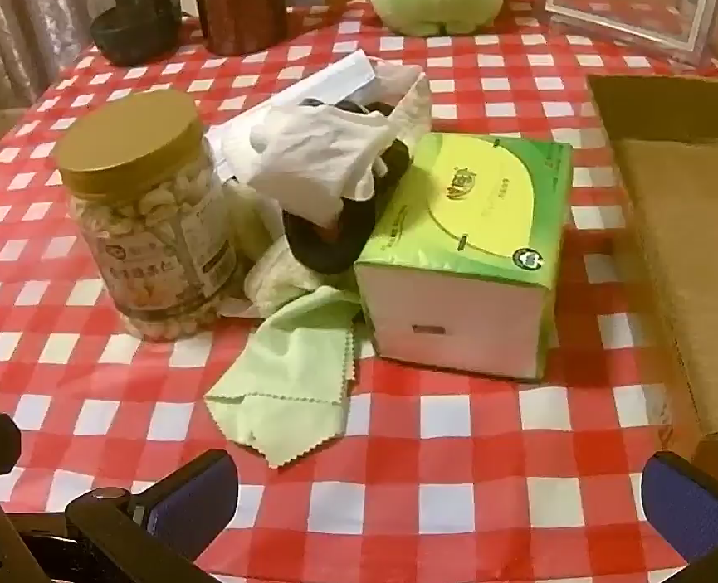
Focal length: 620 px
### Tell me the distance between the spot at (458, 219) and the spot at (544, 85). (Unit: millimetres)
~342 mm

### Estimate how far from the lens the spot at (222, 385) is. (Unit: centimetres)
~36.2 cm

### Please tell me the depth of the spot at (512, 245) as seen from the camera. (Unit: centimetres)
~29.8 cm

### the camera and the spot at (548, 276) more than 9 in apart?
Yes

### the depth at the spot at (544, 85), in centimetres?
~58.1 cm

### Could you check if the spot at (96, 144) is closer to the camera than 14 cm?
No

